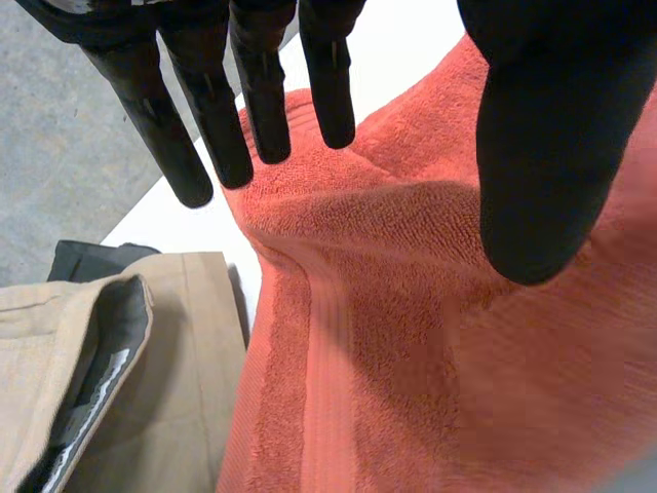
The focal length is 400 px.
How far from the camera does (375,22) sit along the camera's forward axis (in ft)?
1.57

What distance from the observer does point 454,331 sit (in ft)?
0.63

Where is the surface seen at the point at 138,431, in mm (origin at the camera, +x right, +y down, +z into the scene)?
(-101, 96, 211)

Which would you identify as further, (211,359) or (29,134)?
(29,134)

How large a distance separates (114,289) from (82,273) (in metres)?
0.19

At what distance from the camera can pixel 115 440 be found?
0.20 metres

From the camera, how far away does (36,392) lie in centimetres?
21.2

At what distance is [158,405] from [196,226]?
0.26 metres

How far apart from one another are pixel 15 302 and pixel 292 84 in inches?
15.81

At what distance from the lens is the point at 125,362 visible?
21.0 cm

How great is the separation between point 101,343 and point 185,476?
8.7 centimetres

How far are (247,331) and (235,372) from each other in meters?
0.04

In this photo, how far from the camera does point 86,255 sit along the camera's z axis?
1.318 feet

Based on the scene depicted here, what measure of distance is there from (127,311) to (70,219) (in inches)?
20.88

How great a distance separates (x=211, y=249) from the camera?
0.39 meters

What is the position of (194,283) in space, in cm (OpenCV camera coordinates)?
(-9.6, 2.4, 28.6)

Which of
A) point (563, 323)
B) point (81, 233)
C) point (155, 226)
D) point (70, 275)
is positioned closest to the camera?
point (563, 323)

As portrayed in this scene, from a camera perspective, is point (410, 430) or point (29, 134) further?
point (29, 134)

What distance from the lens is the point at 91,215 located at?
26.24 inches

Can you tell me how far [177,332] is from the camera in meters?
0.25

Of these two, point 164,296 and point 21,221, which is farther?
point 21,221

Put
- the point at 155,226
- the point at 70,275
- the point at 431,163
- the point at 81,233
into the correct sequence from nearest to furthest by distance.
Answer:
the point at 431,163
the point at 70,275
the point at 155,226
the point at 81,233

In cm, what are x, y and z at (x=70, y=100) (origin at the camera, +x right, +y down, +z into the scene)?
(-38.3, -22.1, 59.0)
